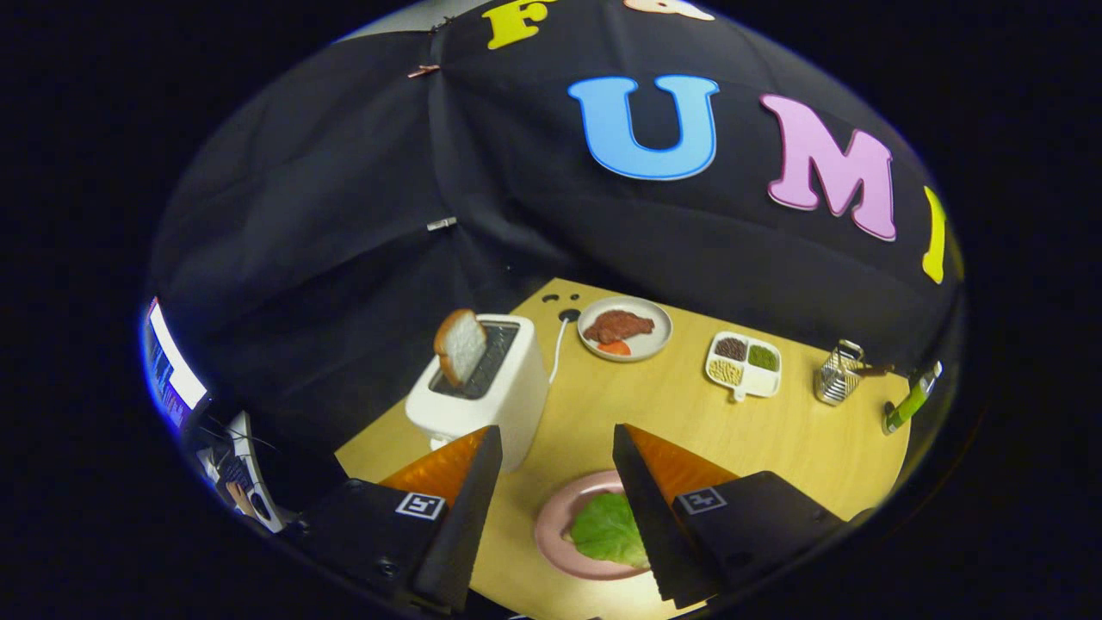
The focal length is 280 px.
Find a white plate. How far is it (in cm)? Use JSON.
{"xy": [644, 343], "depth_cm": 56.1}
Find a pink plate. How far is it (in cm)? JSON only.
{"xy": [598, 483], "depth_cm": 31.2}
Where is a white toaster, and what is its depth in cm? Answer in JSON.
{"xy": [499, 399], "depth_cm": 29.6}
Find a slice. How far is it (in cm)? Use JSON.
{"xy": [461, 334], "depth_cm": 31.5}
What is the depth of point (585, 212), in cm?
67.3
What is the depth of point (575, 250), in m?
0.776
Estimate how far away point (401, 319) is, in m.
0.812
